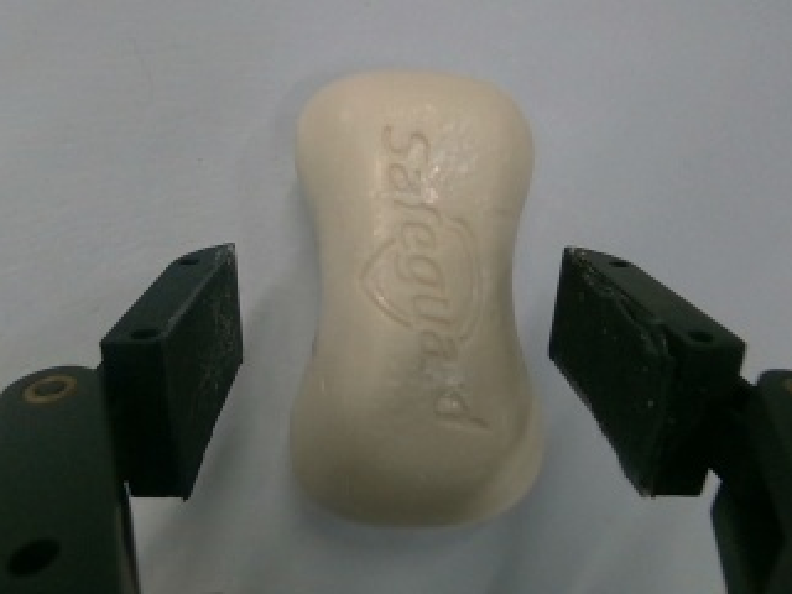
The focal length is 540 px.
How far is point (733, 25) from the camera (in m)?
0.154
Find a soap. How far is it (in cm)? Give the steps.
Position in the image: (417, 424)
Edges: (415, 73), (415, 523)
Size in pixels = 523 - 73 = 450 px
Physical size ≈ 9.2 cm
Depth = focal length · physical size / size in pixels = 540 · 9.2 / 450 = 11.0 cm
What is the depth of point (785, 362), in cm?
14.2
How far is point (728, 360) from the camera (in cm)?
7.1
